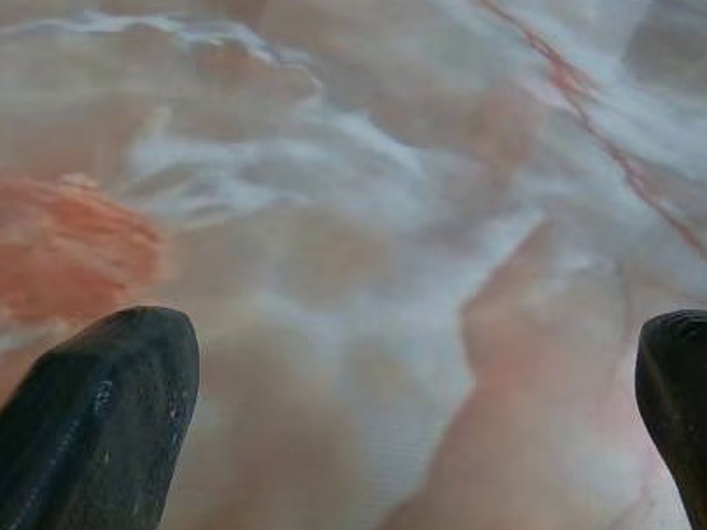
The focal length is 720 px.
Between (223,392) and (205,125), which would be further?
(205,125)

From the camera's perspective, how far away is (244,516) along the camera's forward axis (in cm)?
12.0

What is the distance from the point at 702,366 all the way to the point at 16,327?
0.390 feet

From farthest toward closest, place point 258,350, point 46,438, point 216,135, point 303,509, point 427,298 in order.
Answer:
point 216,135 → point 427,298 → point 258,350 → point 303,509 → point 46,438

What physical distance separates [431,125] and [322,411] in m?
0.122

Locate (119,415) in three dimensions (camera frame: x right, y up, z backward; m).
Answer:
(-0.024, -0.015, -0.073)

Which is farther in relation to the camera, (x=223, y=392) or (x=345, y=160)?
(x=345, y=160)

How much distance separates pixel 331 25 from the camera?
0.873 ft

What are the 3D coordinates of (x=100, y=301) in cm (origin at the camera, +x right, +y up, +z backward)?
(-5.1, -0.8, -14.6)

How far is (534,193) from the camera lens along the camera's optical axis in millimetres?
216

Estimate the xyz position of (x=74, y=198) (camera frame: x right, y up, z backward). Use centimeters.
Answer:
(-6.4, 1.5, -16.6)

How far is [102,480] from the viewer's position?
2.71 inches

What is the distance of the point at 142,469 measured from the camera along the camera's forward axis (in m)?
0.081

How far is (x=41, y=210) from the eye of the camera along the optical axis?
0.161m

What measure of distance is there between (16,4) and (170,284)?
12.4 centimetres

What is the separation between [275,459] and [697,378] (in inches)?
2.92

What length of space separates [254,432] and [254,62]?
13.9 cm

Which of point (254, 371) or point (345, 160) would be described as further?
point (345, 160)

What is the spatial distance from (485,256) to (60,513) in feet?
0.469

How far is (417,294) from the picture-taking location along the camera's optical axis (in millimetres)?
170

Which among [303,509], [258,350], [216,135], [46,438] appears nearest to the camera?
[46,438]

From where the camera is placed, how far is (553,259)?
194 millimetres

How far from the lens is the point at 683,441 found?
89 mm
